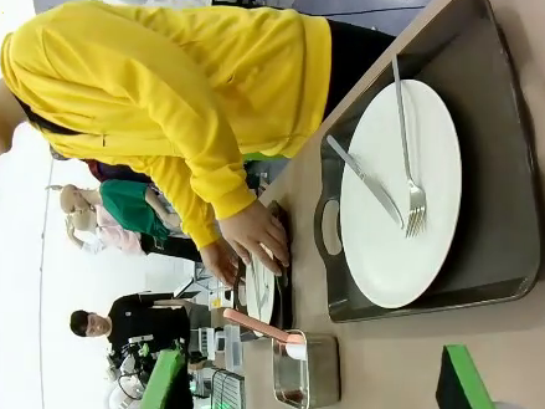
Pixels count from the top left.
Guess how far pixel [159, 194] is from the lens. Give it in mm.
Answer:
2451 mm
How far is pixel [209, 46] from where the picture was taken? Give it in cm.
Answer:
78.1 cm
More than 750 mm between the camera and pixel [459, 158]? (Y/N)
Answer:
N
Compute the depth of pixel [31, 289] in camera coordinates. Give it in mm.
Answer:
3893 mm
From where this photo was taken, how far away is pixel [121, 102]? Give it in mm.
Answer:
754 mm
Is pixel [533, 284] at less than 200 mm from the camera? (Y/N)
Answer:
N
